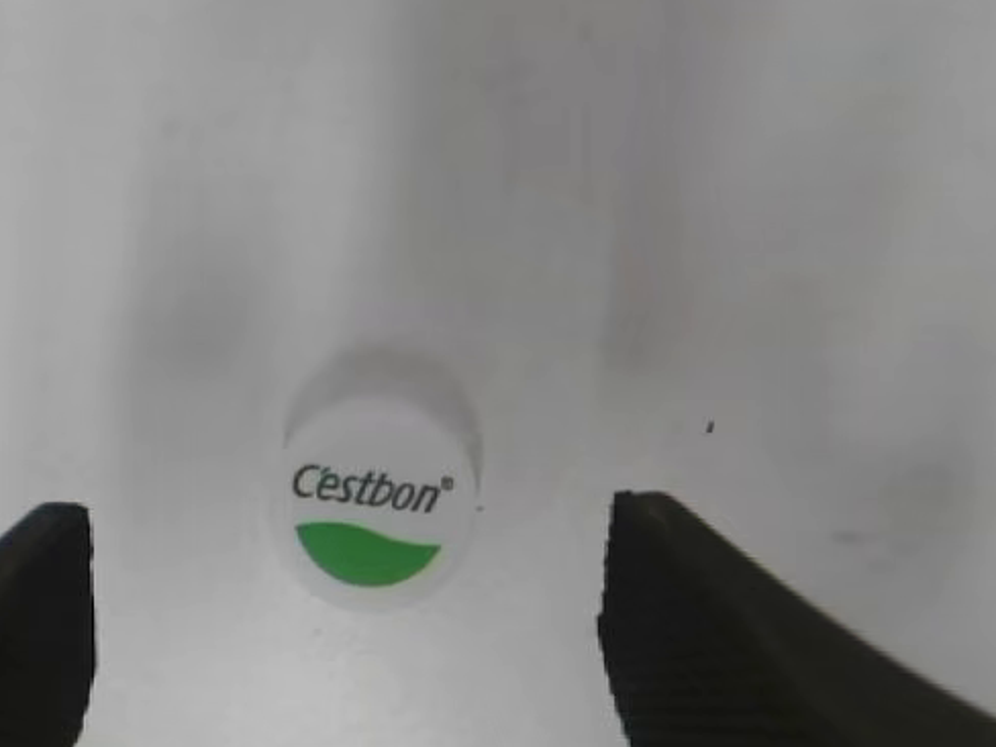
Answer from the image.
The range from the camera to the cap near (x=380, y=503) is 5.3 inches.
